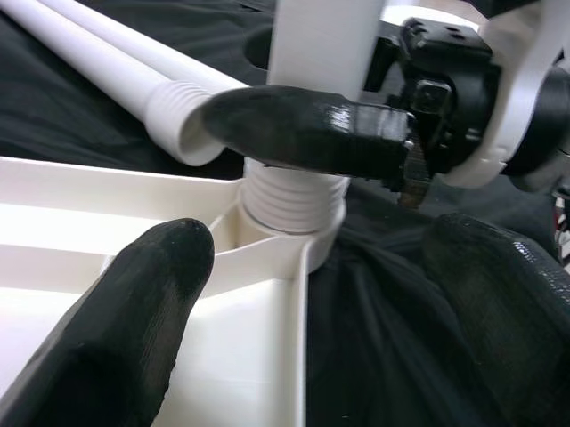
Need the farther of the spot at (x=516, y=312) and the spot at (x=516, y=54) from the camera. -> The spot at (x=516, y=54).
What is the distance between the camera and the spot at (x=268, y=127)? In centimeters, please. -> 12.7 centimeters.
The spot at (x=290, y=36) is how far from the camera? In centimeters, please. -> 12.6 centimeters.
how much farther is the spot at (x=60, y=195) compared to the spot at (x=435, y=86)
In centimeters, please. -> 5.3 centimeters.
